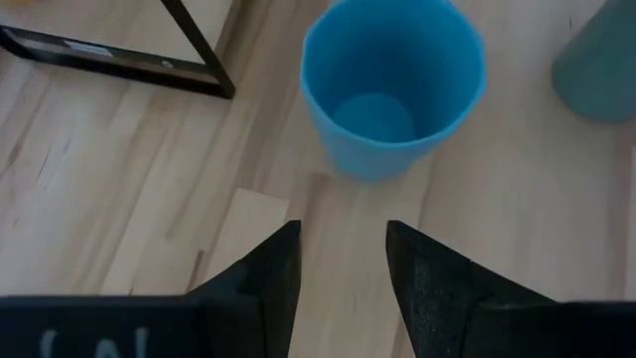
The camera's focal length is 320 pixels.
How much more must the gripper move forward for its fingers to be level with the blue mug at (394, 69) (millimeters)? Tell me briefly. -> Roughly 134 millimeters ahead of the tips.
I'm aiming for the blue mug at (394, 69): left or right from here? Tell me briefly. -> Right.
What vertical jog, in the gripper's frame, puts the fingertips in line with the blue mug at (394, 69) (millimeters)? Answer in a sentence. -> Shift 53 millimeters up to line up.
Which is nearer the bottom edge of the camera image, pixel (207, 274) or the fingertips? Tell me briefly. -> Pixel (207, 274) is nearer the bottom of the camera image than the fingertips.
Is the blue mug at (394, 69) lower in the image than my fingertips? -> No.
